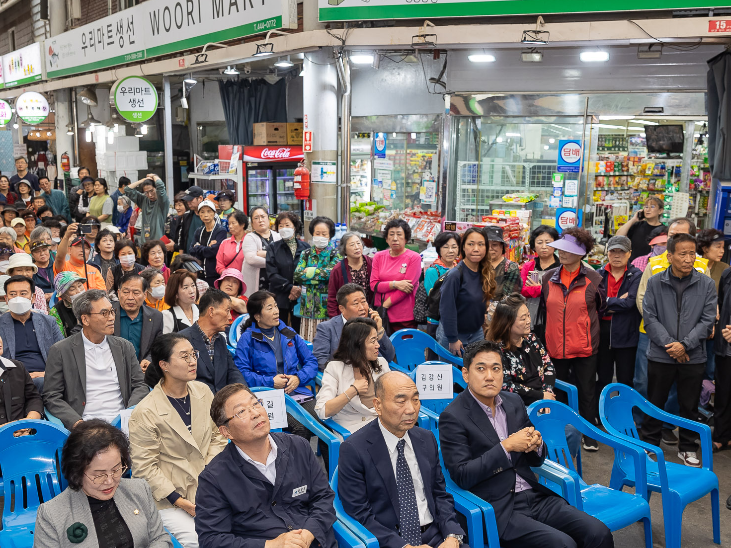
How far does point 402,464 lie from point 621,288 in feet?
11.7

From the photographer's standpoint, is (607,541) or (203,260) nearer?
(607,541)

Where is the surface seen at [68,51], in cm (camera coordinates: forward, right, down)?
(1621, -654, -487)

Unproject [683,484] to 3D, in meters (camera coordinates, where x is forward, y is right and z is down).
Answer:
(4.47, 1.94, 1.29)

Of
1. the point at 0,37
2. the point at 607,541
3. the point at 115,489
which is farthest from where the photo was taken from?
the point at 0,37

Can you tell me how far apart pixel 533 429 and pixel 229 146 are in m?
9.64

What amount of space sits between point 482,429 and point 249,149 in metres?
8.48

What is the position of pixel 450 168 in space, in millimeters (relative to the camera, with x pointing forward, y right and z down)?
(10427, 1182, -1463)

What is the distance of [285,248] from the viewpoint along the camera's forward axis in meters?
7.75

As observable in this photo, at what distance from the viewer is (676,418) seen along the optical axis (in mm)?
4881

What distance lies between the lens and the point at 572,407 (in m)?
5.29

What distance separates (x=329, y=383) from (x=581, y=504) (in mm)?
1647

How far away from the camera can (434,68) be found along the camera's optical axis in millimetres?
10291

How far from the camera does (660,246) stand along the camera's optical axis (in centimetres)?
673

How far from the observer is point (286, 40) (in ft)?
31.7

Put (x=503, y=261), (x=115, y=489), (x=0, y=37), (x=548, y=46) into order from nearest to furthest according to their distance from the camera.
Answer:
1. (x=115, y=489)
2. (x=503, y=261)
3. (x=548, y=46)
4. (x=0, y=37)

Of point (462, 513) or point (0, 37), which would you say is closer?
point (462, 513)

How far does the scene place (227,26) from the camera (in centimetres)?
1061

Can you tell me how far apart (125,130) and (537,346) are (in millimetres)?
15288

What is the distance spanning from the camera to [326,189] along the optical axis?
9.96 meters

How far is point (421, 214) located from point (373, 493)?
7.39m

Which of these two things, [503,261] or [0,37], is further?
[0,37]

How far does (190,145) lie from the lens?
17596 mm
